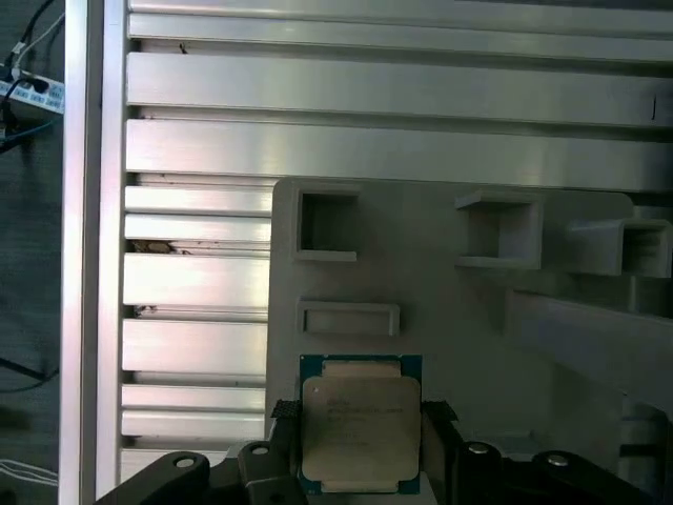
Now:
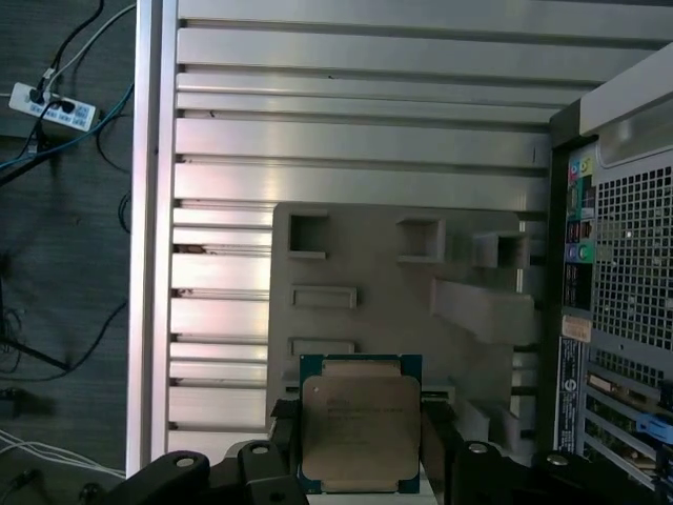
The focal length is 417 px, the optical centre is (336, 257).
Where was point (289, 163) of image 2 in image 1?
[299, 120]
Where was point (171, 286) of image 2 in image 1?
[124, 301]
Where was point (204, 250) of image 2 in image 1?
[173, 249]
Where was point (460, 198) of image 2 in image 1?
[547, 172]
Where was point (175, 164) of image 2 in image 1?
[127, 121]
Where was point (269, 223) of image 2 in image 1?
[269, 208]
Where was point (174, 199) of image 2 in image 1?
[126, 173]
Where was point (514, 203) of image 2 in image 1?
[624, 180]
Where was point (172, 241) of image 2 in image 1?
[125, 235]
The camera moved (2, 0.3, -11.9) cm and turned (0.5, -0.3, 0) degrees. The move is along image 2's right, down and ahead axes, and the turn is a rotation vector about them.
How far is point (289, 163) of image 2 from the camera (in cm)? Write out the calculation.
Match in image 1: (299, 120)
Lens distortion: small
Without the rotation = (299, 120) rotated by (-0.5, 0.3, 0) degrees = (301, 124)
Shift in y = 124 − 163 = -39 px
Pixels from centre = 124 − 257 = -133 px
Depth = (focal length × move down − pixels from centre × move ahead) / shift = (417 × 0.3 − (-133) × (-11.9)) / (-39) = (125.1 − 1582.7) / (-39) = -1457.6 / (-39) = 37.4 cm
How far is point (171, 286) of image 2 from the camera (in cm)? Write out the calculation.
Match in image 1: (124, 301)
Lens distortion: small
Without the rotation = (124, 301) rotated by (-0.5, 0.3, 0) degrees = (127, 305)
Shift in x = 127 − 171 = -44 px
Pixels from centre = 127 − 336 = -209 px
Depth = (focal length × move right − pixels from centre × move ahead) / shift = (417 × 2 − (-209) × (-11.9)) / (-44) = (834 − 2487.1) / (-44) = -1653.1 / (-44) = 37.6 cm
